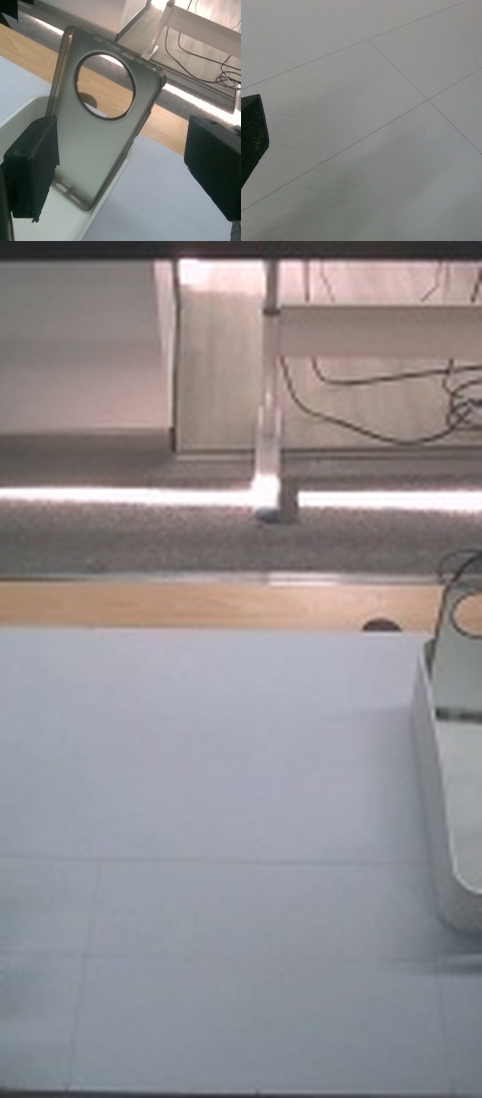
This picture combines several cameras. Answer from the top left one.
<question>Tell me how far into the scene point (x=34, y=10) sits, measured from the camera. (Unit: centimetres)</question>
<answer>168.0 cm</answer>
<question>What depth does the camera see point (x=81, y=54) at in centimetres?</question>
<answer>15.5 cm</answer>
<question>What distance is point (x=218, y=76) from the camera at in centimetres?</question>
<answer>177.3 cm</answer>
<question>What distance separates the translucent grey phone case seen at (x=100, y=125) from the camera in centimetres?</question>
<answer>17.6 cm</answer>
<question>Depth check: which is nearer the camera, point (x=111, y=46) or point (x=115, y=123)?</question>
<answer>point (x=111, y=46)</answer>
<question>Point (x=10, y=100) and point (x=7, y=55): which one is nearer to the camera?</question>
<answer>point (x=10, y=100)</answer>
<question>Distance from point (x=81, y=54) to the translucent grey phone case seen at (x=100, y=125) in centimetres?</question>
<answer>5.6 cm</answer>
